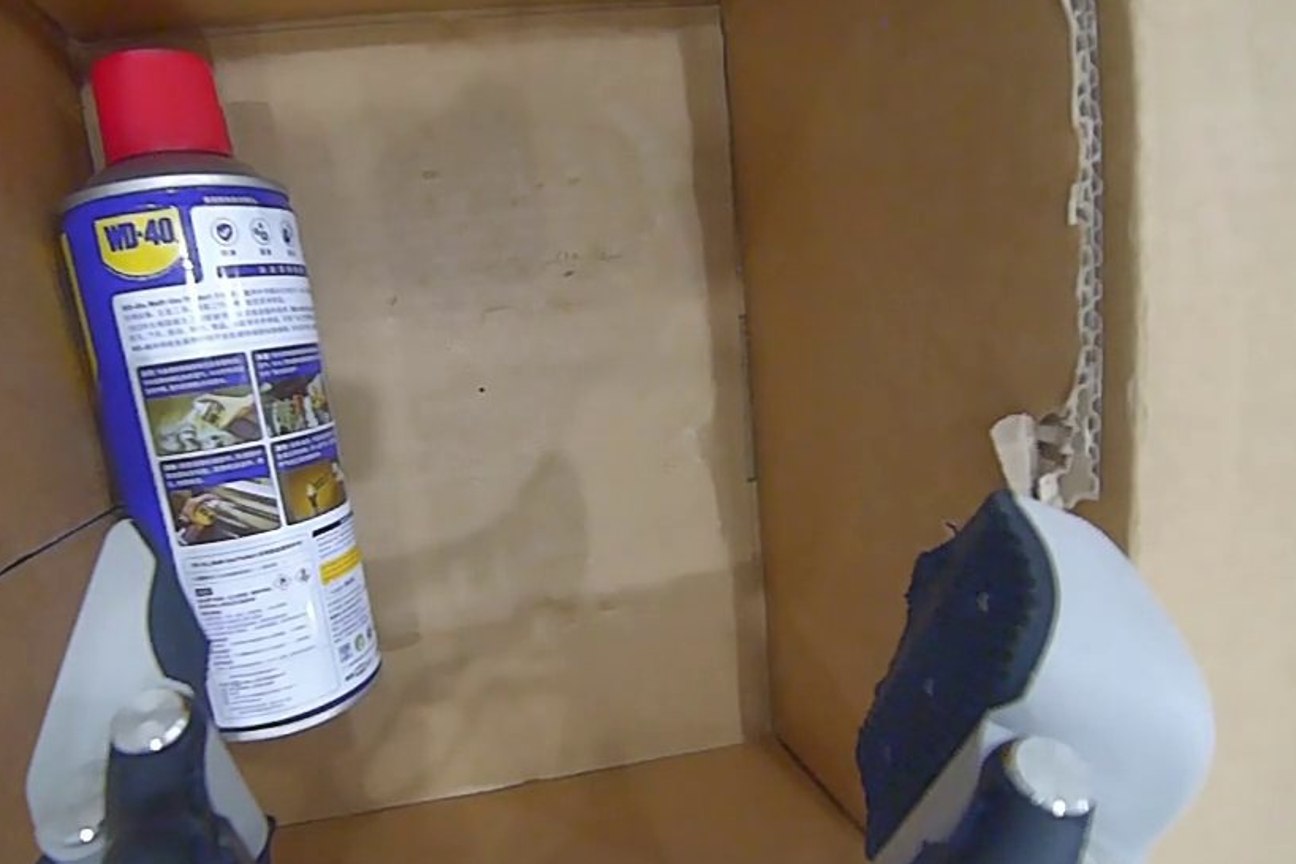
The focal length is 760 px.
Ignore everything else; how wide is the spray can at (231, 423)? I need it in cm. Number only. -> 6.0
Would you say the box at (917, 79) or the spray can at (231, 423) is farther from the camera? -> spray can
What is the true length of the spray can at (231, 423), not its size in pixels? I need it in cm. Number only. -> 19.3
